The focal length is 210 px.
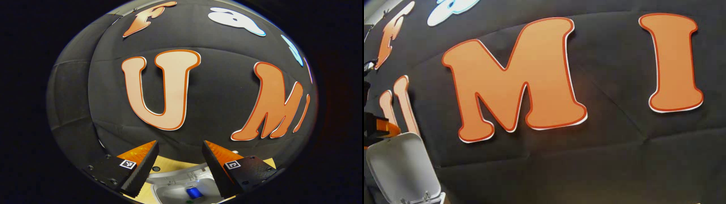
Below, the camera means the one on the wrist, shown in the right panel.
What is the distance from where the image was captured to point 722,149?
15.28 inches

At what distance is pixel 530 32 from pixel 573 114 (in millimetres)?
250

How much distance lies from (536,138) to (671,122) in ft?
1.10

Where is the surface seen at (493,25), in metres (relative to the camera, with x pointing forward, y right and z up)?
(0.488, -0.144, 0.232)

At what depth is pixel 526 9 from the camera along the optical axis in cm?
46.8

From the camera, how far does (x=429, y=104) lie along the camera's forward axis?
0.55m

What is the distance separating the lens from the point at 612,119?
0.45 m

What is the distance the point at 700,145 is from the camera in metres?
0.40

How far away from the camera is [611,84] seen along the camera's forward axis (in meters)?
0.44

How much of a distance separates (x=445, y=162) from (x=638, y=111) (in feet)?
1.89

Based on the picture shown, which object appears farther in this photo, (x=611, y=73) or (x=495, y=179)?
(x=495, y=179)

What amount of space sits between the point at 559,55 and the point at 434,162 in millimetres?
520

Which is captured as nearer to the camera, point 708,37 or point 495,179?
point 708,37

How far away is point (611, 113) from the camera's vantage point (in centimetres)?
44.5

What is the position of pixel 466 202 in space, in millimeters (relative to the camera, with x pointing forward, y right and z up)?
(567, -286, -349)

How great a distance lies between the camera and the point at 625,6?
0.42 m

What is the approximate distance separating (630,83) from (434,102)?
535 millimetres

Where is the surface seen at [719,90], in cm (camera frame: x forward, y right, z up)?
(38.4, 43.8, 6.6)

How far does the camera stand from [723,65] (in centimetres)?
37.6

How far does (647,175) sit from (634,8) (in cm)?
49.6
